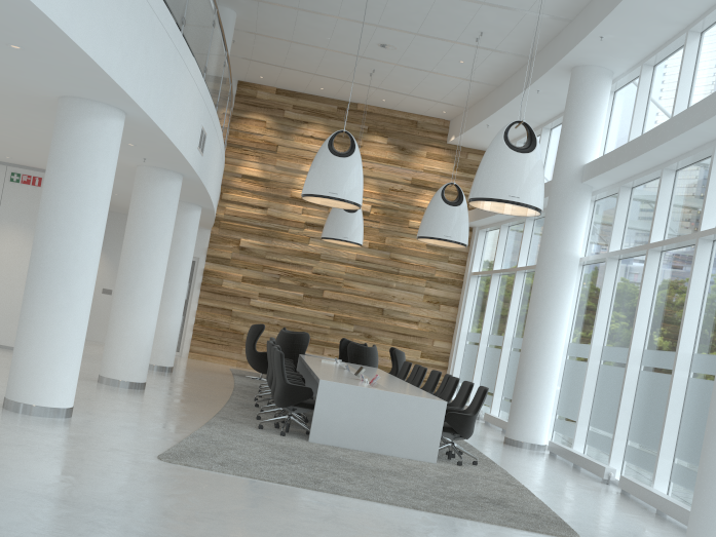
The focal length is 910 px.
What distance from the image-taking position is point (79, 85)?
27.2 ft

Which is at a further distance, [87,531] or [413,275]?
[413,275]

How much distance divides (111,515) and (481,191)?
6.43m

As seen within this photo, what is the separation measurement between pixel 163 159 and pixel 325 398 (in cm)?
390

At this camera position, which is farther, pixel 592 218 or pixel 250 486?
pixel 592 218

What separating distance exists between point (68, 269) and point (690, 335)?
273 inches

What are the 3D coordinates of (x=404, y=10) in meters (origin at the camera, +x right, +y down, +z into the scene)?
(0.75, -4.24, 15.38)

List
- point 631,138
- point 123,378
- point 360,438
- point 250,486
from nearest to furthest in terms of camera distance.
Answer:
point 250,486, point 360,438, point 123,378, point 631,138

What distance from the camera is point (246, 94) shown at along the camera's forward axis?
2188 centimetres

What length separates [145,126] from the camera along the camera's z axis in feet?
32.0

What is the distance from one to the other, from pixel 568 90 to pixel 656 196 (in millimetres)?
3312

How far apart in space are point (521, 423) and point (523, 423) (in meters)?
0.04

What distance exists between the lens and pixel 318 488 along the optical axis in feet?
24.6

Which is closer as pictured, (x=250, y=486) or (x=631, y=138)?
(x=250, y=486)

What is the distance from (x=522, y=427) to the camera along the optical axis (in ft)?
47.2

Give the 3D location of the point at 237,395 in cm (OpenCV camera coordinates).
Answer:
(-190, 201, 1423)

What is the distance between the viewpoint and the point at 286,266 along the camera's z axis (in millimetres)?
21698

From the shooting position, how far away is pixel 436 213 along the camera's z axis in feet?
50.5

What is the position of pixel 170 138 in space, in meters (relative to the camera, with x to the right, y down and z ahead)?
(-2.11, -1.46, 10.25)

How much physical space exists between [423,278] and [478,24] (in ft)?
25.5

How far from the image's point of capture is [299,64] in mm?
19586

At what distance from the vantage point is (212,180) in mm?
14800

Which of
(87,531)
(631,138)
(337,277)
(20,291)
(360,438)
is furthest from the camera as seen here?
(337,277)
